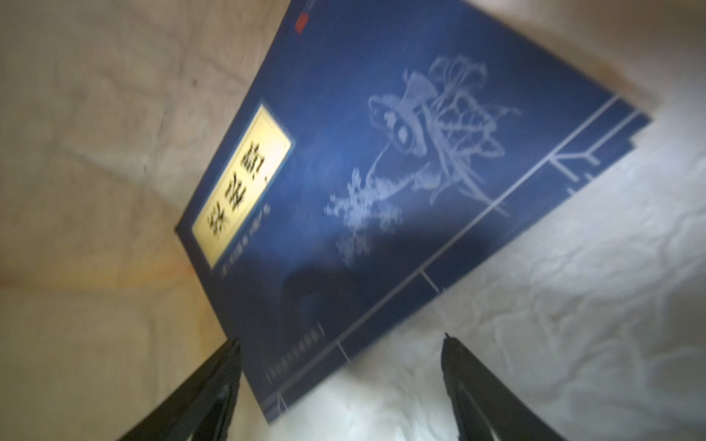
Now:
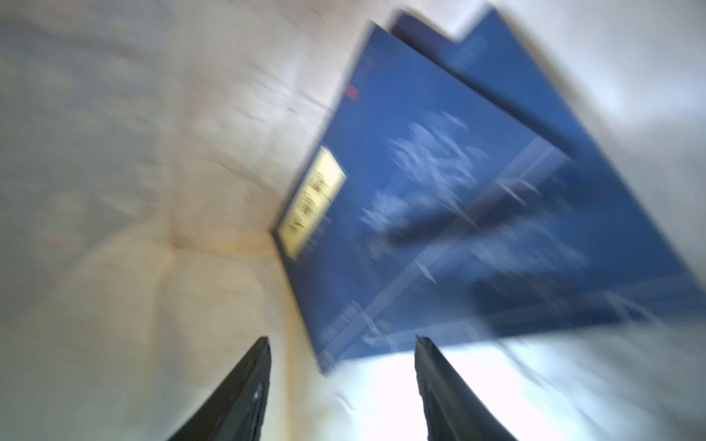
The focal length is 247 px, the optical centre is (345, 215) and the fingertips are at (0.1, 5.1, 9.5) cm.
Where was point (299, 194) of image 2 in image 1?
[222, 179]
